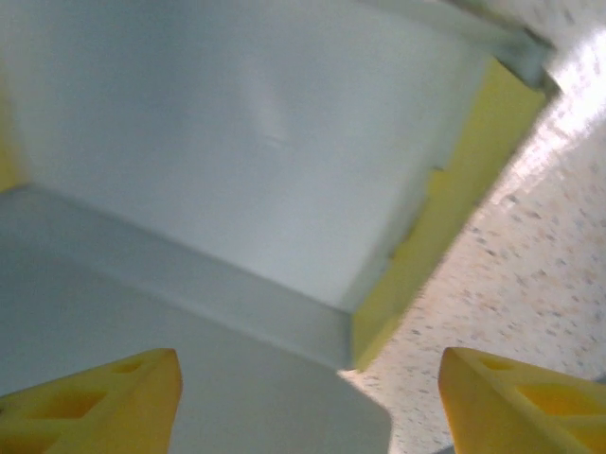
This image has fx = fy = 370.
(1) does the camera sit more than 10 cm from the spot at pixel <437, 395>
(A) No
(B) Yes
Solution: (B) Yes
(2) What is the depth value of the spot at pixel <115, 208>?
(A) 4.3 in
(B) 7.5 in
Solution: (B) 7.5 in
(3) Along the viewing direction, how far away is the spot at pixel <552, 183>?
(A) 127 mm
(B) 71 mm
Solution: (A) 127 mm
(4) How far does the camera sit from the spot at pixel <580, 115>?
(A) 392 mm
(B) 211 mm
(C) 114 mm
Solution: (C) 114 mm
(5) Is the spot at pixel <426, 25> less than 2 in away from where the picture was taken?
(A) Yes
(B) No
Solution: (B) No
